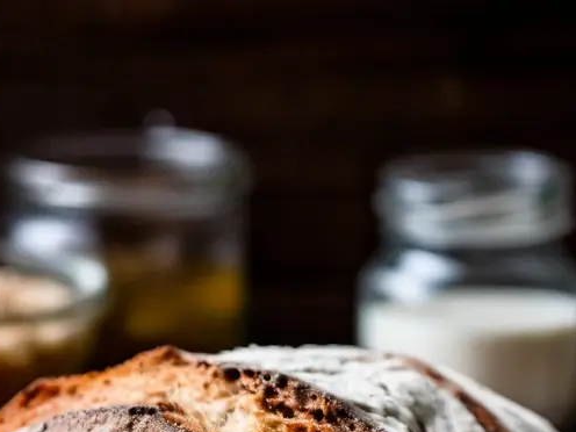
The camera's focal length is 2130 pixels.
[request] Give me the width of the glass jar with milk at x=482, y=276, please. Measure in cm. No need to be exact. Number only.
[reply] 10
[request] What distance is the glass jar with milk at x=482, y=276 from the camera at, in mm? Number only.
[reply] 884
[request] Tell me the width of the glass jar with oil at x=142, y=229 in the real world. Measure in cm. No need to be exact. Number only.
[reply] 11
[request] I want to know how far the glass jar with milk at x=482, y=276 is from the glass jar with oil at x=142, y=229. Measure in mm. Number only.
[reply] 144
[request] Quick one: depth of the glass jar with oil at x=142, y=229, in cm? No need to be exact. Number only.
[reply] 90
